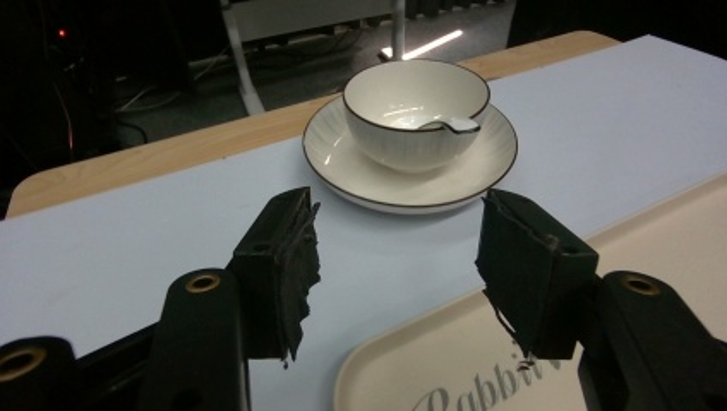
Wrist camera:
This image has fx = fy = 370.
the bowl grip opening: 9.7 cm
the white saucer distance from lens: 30.4 cm
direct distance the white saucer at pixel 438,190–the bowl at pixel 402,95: 9.8 cm
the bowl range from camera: 33.7 cm
